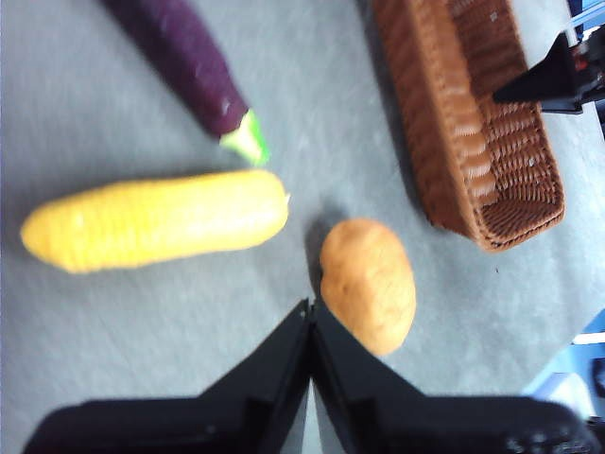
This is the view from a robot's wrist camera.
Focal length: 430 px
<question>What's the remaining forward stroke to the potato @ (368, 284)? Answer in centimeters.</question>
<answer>about 12.5 cm</answer>
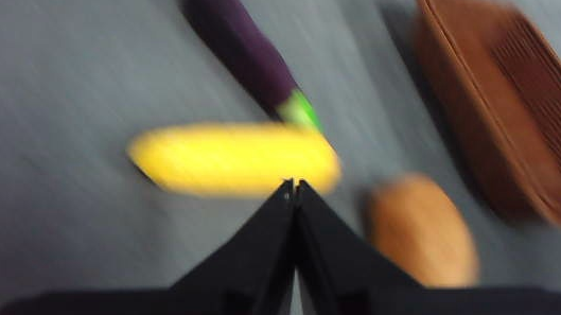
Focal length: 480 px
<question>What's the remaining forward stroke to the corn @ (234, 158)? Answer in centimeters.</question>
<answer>about 14.6 cm</answer>
